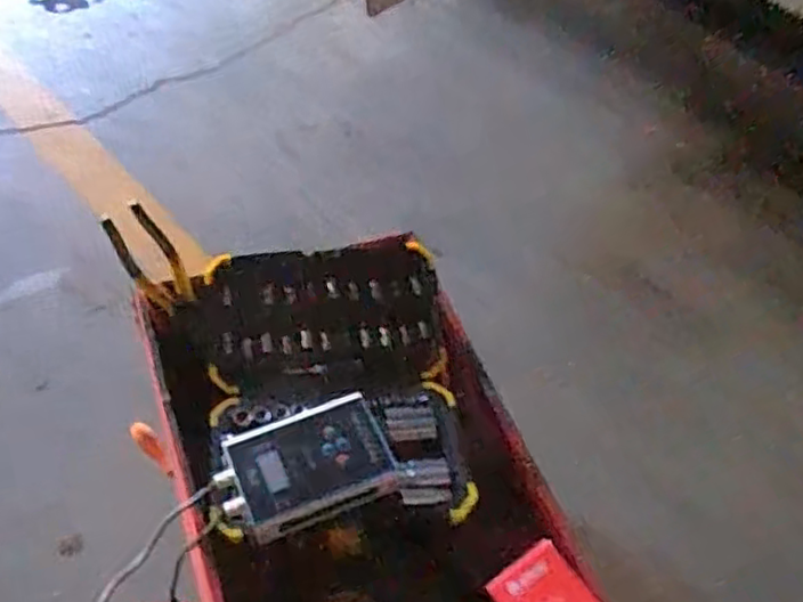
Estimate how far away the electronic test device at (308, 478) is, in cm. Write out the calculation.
Edge pixels: (220, 506), (385, 439)
Actual size ≈ 16.9 cm
Size in pixels = √((385 − 220)² + (506 − 439)²) = 178 px
Focal length ≈ 740 px
Distance from the camera = focal length × actual size / size in pixels = 740 × 16.9 / 178 = 70.3 cm
